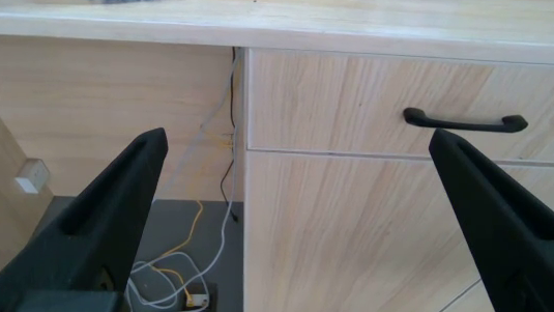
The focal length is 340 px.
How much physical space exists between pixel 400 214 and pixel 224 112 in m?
0.581

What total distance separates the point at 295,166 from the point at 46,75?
0.780m

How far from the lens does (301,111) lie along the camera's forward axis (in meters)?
0.355

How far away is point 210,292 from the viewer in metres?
1.045

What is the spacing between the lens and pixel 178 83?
0.869 m

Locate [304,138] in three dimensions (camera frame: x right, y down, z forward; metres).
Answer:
(0.031, -0.019, 0.392)

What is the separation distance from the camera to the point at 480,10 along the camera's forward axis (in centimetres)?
33.8

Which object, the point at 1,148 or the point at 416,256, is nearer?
the point at 416,256

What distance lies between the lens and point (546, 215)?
8.7cm

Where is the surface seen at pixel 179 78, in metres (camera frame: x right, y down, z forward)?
(-0.246, -0.194, 0.856)

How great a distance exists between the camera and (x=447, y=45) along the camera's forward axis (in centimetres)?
29.9

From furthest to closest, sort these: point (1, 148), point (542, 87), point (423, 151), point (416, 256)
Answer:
point (1, 148), point (416, 256), point (423, 151), point (542, 87)

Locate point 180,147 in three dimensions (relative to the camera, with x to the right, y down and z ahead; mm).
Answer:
(-295, -23, 1037)

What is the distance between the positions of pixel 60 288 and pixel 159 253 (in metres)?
1.131

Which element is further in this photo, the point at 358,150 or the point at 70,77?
the point at 70,77

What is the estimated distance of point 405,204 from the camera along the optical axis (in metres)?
0.478

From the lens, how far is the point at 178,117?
3.120 ft

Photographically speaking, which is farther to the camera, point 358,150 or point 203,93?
point 203,93

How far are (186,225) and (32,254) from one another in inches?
45.02

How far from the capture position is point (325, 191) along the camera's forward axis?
45.7cm

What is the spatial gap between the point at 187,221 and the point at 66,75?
58.1 cm

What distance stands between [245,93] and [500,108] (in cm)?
26.8

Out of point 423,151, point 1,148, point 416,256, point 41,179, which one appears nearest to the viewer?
point 423,151
